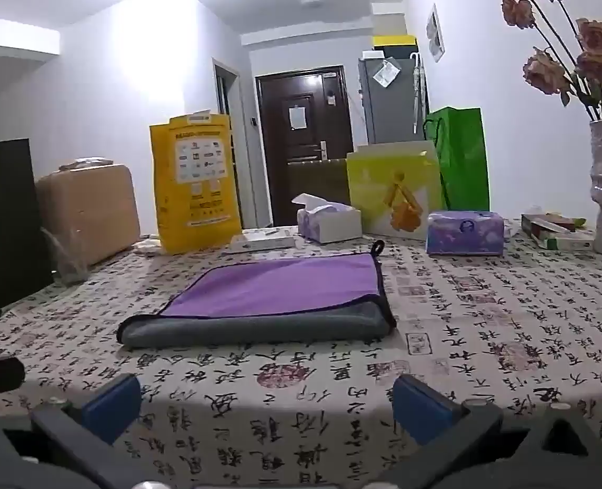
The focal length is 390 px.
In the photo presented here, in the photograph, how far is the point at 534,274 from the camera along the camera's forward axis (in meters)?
0.496

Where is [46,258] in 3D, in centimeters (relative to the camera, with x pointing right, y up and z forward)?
(-52.7, -1.8, 69.2)

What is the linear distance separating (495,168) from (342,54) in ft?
12.339

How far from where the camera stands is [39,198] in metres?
0.728

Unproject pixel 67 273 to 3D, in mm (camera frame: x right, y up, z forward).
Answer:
(-476, -49, 700)

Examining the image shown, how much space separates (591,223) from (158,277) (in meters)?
1.012

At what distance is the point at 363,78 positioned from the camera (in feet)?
10.497

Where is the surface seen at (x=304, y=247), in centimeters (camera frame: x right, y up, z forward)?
(0.7, -0.7, 78.0)

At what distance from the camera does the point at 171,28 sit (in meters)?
2.870

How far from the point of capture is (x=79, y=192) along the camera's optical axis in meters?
0.774

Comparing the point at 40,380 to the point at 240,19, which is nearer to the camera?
the point at 40,380

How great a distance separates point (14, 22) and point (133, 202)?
10.483 ft

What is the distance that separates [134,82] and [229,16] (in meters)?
1.633

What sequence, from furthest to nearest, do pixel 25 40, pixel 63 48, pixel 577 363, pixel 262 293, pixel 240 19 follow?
pixel 240 19 → pixel 63 48 → pixel 25 40 → pixel 262 293 → pixel 577 363

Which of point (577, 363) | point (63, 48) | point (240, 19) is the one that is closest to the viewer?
point (577, 363)

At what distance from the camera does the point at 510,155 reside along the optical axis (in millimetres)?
1373

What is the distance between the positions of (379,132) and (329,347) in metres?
3.202

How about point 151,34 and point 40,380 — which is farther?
point 151,34

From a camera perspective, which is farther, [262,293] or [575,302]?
[262,293]

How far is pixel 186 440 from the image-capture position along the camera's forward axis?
11.24 inches

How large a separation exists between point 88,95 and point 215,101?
1.277 m

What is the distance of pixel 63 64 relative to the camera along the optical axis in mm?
3039

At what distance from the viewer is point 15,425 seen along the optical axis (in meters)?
0.063
